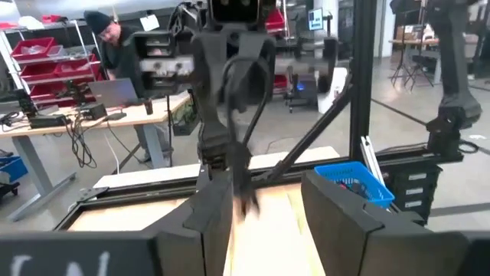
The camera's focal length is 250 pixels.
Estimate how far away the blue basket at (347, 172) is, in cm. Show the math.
Physical span ≈ 15.4 cm
Opposite edges: (331, 164), (393, 197)
Span in the image = √((393 - 331)² + (197 - 164)²) = 70 px
Distance from the camera = focal length × physical span / span in the image = 250 × 15.4 / 70 = 55.0 cm
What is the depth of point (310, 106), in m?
4.06
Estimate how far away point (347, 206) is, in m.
0.07
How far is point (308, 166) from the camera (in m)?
0.69
